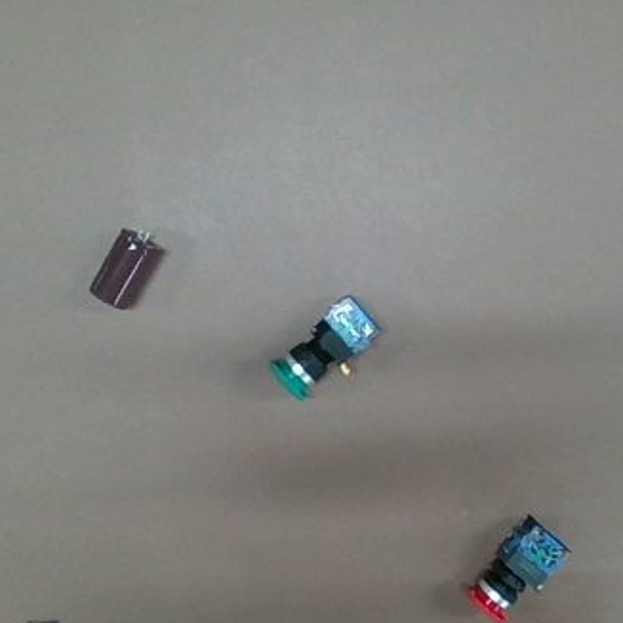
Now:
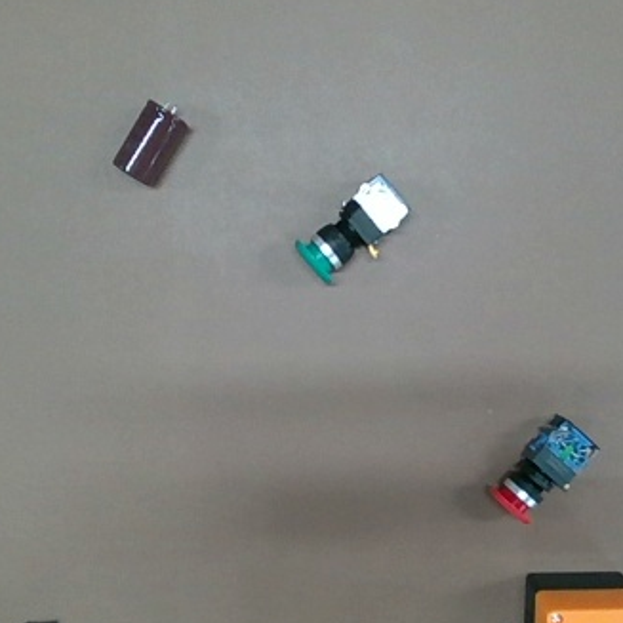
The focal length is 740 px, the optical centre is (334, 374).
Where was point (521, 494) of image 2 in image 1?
[494, 596]
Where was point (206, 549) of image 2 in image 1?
out of view
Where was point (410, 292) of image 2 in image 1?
[383, 402]
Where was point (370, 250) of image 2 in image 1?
[342, 368]
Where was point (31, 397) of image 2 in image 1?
[17, 509]
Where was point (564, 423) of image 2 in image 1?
[536, 527]
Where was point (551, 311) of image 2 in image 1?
[521, 417]
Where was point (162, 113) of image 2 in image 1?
[135, 242]
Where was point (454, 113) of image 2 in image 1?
[421, 230]
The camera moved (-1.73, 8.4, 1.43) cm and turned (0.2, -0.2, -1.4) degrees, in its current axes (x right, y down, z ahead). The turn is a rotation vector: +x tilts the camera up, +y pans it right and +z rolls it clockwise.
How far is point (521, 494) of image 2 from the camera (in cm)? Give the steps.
Match in image 1: (494, 596)
Lens distortion: small
With the camera's turn undone = (494, 596) rotated by (-0.2, 0.2, 1.4) degrees = (491, 603)
Parallax in y = 603 − 494 = 109 px
Pixels from centre = 603 − 374 = 229 px
Depth = (focal length × move down − pixels from centre × move ahead) / parallax = (740 × 8.4 − 229 × 1.43) / 109 = (6216 − 327.47) / 109 = 5888.53 / 109 = 54.0 cm
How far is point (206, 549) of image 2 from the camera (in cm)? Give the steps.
Match in image 1: out of view, so can't triangulate
Estimated depth ≈ 57.3 cm
